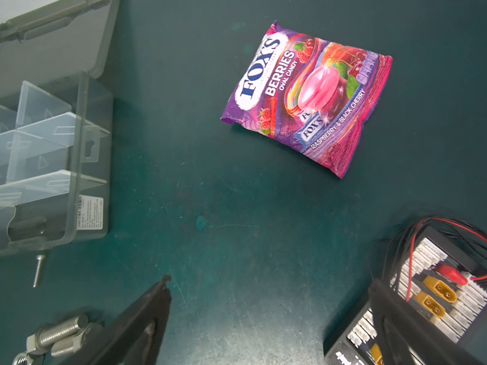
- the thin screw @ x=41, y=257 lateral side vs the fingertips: left
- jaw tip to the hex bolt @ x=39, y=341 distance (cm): 29.7
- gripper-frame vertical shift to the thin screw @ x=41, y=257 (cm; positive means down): 11.1
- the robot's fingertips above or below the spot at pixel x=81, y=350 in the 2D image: above
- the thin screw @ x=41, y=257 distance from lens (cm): 25.4
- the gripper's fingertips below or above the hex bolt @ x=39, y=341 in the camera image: above
